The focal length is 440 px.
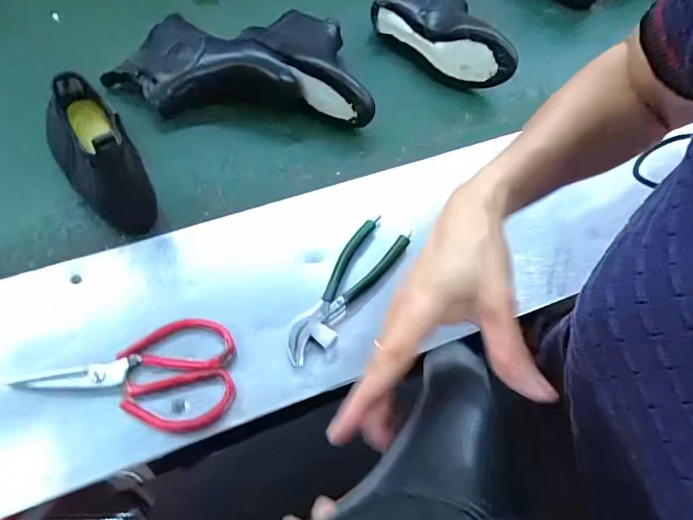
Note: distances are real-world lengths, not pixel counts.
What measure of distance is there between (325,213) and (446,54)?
33.8cm

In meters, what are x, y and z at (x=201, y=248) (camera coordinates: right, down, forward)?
(-0.161, -0.012, 0.491)

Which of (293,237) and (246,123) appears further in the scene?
(246,123)

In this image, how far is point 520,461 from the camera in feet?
0.892

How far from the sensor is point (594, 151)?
0.331 meters

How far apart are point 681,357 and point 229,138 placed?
573 mm

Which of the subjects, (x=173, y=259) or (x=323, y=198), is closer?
(x=173, y=259)

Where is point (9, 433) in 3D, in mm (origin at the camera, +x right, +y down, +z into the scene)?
(-296, 153, 379)

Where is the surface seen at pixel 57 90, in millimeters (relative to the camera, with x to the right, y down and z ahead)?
(-289, -168, 452)

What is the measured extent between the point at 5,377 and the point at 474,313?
0.427 meters

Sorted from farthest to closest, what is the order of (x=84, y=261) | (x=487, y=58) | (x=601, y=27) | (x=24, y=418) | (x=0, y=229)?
(x=601, y=27) → (x=487, y=58) → (x=0, y=229) → (x=84, y=261) → (x=24, y=418)

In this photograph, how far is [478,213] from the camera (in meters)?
0.273

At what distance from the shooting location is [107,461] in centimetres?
36.7

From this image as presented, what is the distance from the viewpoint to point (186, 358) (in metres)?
0.419

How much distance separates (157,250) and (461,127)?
1.443 feet

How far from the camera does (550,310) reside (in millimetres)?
474

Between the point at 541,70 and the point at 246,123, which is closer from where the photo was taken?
the point at 246,123

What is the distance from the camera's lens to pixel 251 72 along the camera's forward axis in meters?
0.600

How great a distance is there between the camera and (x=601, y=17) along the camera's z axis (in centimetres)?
84.2

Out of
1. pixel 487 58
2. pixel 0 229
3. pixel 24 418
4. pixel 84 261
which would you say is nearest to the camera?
pixel 24 418

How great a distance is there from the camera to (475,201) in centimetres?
27.8

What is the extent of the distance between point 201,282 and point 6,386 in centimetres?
19.6

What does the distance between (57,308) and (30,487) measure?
0.541 feet
